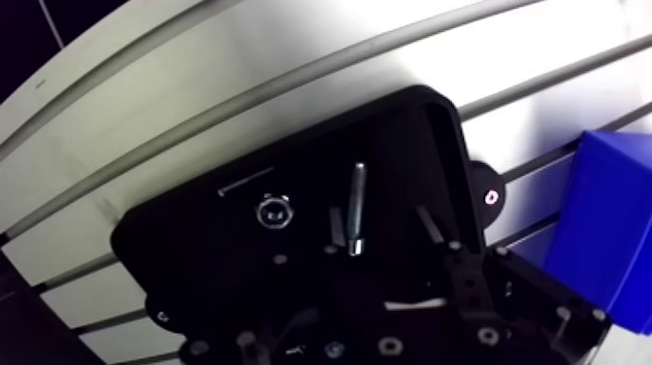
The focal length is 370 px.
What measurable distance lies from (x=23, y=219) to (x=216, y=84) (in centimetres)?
18.0

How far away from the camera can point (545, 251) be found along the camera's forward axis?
23.2 centimetres

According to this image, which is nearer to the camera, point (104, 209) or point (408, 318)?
point (408, 318)

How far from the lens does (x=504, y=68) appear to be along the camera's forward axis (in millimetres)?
173

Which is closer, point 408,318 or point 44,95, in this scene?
point 408,318

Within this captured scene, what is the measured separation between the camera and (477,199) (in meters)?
0.194

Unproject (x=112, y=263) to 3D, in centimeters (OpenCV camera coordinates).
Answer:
(-13.4, 5.2, 22.1)

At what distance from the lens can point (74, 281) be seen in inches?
8.94

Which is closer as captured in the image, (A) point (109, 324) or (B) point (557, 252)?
(B) point (557, 252)

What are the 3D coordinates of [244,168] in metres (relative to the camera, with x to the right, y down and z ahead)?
(-0.033, -0.009, 0.181)

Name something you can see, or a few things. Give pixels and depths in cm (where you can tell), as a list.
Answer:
- short dark screw [335,230]: 15.4 cm
- slotted aluminium table [244,69]: 17.0 cm
- blue bin [606,224]: 16.7 cm
- black tray [184,254]: 20.0 cm
- silver ring [273,210]
- thin pale rod [244,181]: 18.4 cm

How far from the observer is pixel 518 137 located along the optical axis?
0.192m

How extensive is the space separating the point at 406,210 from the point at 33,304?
0.302m

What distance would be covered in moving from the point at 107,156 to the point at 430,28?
0.609 ft

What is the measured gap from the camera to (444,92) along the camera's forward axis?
179 millimetres

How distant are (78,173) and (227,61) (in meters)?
0.113

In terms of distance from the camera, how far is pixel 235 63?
16.9 cm

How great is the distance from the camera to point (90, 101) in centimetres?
17.1
